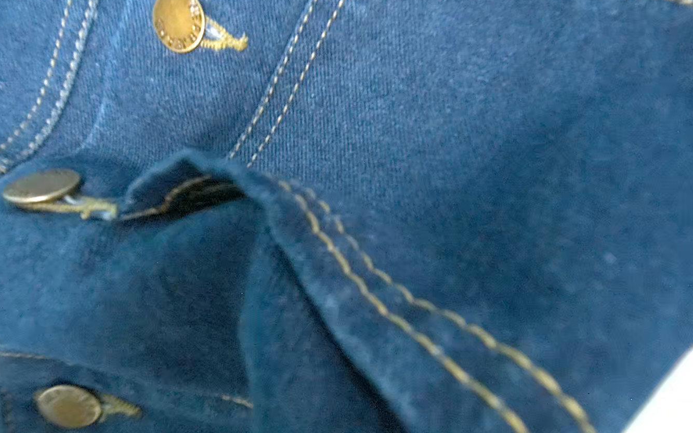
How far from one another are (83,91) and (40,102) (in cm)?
1.5

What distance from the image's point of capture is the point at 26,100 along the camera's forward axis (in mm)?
107

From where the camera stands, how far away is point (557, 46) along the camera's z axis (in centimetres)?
9.1

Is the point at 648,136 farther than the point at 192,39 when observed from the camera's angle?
No

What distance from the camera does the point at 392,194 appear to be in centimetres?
9.4

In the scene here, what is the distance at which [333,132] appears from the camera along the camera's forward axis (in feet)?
0.325

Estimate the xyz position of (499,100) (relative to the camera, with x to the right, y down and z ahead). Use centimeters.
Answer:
(3.8, -2.7, 9.2)

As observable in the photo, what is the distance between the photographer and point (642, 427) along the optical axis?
104 millimetres

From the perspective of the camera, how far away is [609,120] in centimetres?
8.3

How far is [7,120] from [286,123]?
0.306 feet

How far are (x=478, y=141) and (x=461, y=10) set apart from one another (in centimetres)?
3.2

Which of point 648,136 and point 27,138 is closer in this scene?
point 648,136

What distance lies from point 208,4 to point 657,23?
0.367 feet

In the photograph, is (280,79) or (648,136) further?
(280,79)

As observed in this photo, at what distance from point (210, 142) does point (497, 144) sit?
0.259 feet

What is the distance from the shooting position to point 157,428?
105mm

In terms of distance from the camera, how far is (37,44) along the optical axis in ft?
0.354

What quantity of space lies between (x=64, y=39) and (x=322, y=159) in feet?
0.300

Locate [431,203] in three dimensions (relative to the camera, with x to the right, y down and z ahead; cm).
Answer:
(2.1, -0.3, 9.1)

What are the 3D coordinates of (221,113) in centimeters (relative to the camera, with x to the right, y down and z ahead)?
(-3.7, -2.8, 10.2)

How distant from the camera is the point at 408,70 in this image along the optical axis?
9.7 centimetres
